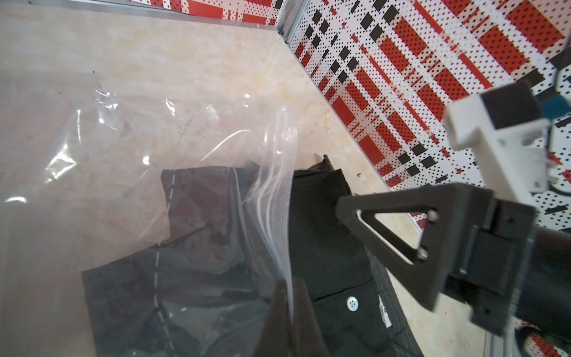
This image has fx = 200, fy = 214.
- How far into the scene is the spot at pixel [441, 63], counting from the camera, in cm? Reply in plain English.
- Estimated at 35.0 centimetres.
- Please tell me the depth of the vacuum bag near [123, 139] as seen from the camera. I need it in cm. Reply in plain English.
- 21.5 centimetres, roughly.
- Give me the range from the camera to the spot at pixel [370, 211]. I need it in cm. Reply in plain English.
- 14.4 centimetres, roughly.
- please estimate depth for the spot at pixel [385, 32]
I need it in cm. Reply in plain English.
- It's about 39.3 centimetres away.
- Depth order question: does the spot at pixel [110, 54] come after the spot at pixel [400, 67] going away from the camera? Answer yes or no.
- No
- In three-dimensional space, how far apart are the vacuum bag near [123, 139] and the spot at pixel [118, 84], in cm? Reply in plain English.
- Around 7.5 centimetres, point to point.
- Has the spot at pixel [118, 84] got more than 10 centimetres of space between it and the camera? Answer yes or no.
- Yes
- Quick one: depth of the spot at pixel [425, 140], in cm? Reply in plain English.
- The spot at pixel [425, 140] sits about 40.6 centimetres away.
